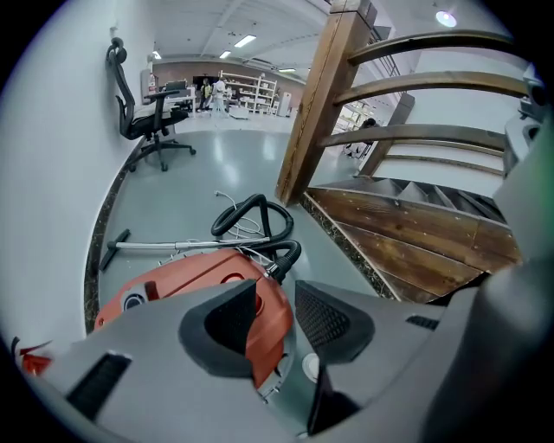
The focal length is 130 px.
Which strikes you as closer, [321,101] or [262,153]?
[321,101]

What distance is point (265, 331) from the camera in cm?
12.3

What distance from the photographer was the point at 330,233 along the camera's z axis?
824 mm

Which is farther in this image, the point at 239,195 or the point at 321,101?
the point at 239,195

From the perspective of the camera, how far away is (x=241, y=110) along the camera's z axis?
408.3 centimetres

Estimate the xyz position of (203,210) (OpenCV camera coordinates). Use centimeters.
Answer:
(-45.6, -4.7, 74.4)

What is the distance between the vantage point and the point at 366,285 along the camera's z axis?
63.6 cm

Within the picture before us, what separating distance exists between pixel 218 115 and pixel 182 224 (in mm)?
5629

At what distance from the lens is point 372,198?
1.809ft

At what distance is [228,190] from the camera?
3.021 feet

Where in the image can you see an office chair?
[143,113]

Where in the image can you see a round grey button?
(134, 300)

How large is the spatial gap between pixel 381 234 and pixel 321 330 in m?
0.694

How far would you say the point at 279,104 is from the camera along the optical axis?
472.4 cm

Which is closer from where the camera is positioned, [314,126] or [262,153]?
[314,126]

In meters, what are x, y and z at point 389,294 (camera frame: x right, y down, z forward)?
(0.631, 0.430, 0.533)

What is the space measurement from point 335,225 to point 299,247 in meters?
0.460

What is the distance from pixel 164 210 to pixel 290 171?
824 millimetres

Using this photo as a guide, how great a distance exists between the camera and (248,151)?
4.900 feet
